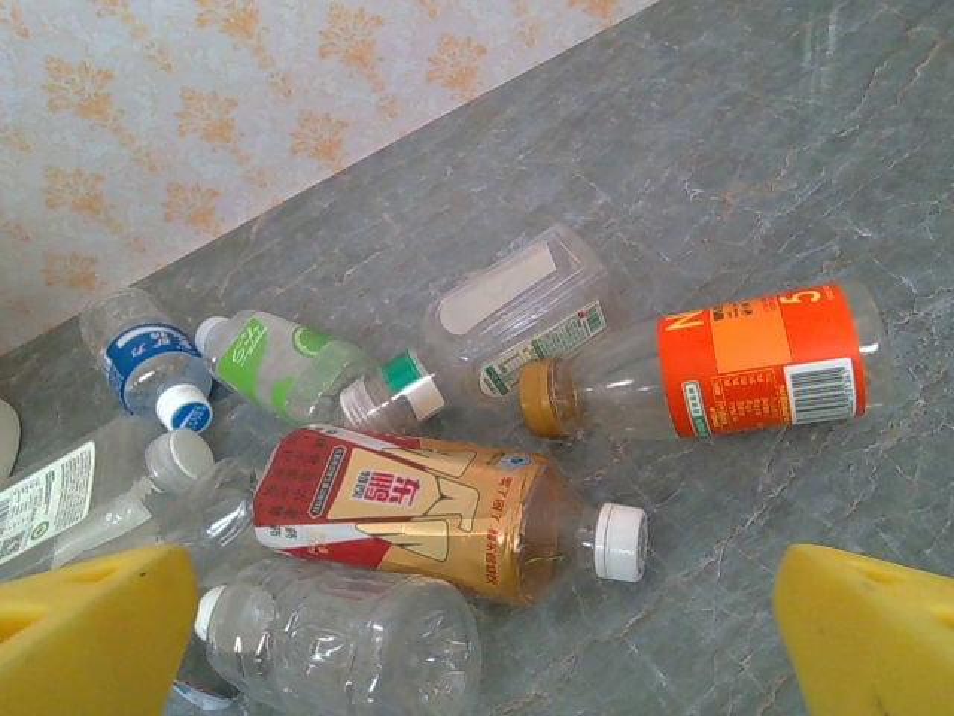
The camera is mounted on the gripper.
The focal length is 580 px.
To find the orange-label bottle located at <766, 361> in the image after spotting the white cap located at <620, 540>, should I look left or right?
Right.

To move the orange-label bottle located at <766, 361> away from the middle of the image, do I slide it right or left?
Right.

